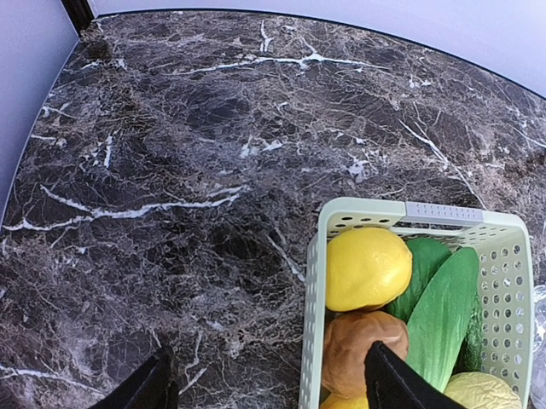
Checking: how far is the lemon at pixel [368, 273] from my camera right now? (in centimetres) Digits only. 18.4
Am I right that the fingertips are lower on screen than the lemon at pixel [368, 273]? Yes.
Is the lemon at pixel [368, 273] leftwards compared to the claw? No.
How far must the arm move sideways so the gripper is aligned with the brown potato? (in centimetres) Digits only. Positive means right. 5.4
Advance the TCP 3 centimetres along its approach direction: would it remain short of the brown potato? Yes.
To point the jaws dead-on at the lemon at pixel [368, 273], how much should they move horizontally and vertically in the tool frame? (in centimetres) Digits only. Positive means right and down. [6.6, 2.9]
